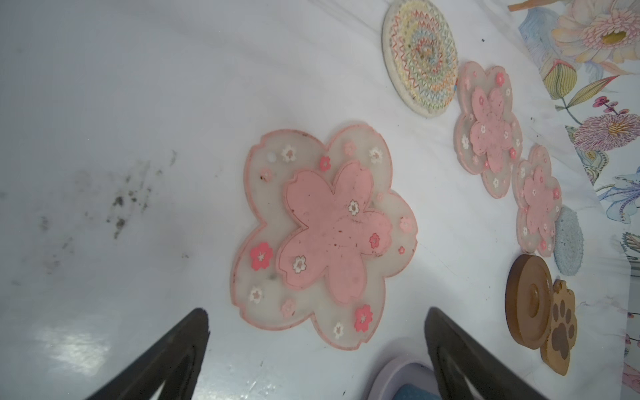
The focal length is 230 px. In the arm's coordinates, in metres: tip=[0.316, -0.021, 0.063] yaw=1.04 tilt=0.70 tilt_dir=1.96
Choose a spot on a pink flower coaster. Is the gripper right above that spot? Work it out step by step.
Pink flower coaster: pixel (332, 240)
Spot straight below the gripper: (274, 286)
Gap right in the picture: about 0.043 m
Gap up in the picture: about 0.025 m
Picture right, in the arm's axes = (cos(yaw), sin(yaw)) = (cos(1.04), sin(1.04)) = (0.506, 0.862)
Picture up, in the arm's axes = (-sin(yaw), cos(yaw)) = (-0.862, 0.506)
Move = gap right * picture right + gap up * picture up = 0.043 * (0.506, 0.862) + 0.025 * (-0.862, 0.506) = (0.000, 0.050) m
Goal = tip + move = (0.316, -0.021) + (0.000, 0.050) = (0.316, 0.029) m
Distance to move = sqrt(0.000^2 + 0.050^2) = 0.050 m
Lined up (within 0.02 m)? 0.050 >= 0.02, so no
